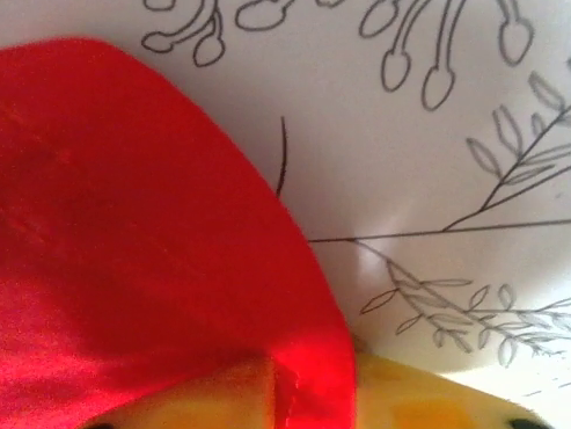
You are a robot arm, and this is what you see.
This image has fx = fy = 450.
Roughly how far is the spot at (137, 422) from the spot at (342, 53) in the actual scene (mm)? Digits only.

58

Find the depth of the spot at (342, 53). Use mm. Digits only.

50

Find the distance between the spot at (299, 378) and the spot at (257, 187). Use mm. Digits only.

40

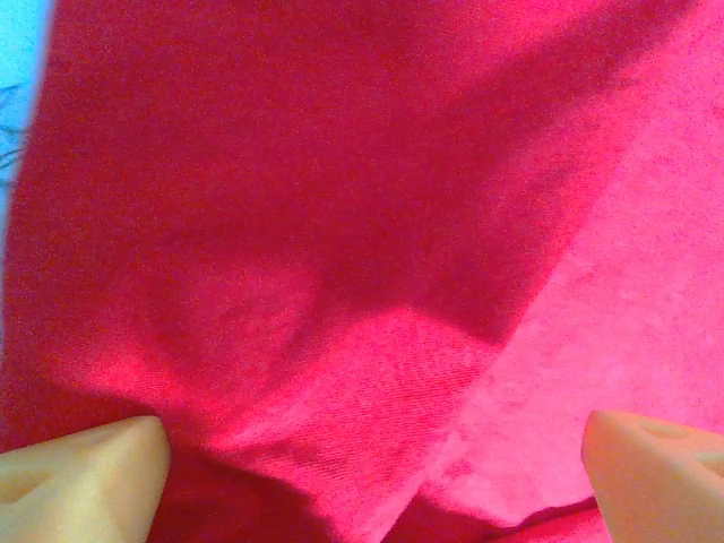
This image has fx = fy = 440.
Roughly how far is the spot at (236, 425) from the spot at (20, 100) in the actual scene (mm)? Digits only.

72

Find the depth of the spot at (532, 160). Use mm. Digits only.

111

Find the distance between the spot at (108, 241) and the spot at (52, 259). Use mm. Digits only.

10

